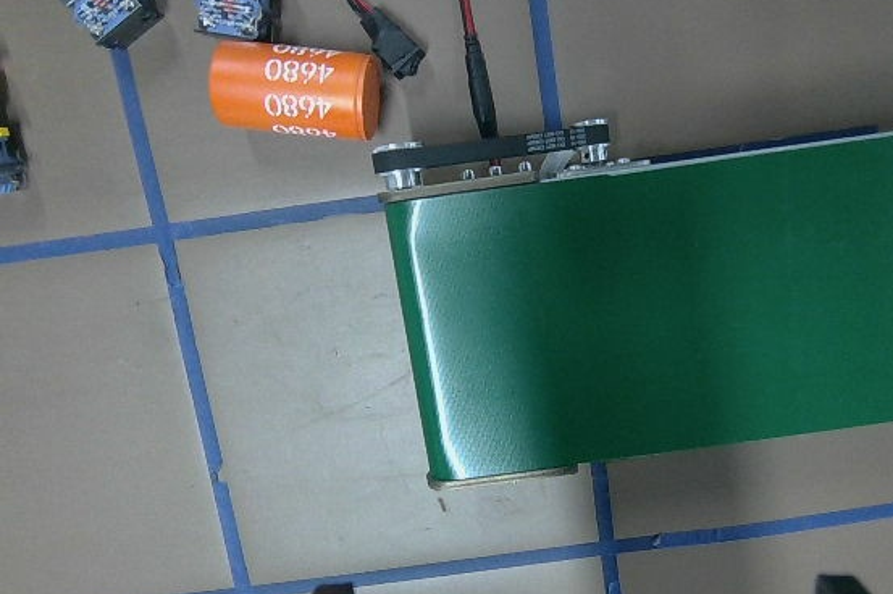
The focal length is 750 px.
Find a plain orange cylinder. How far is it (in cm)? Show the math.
Pixel: (281, 89)
Opposite edges: (208, 82), (380, 98)
Apparent size = sqrt((380 - 208)^2 + (98 - 82)^2) = 173 px
Actual size ≈ 8.8 cm
Depth = focal length * actual size / apparent size = 750 * 8.8 / 173 = 38.2 cm
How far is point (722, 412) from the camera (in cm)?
39.2
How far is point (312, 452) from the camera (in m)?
0.473
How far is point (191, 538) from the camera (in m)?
0.485
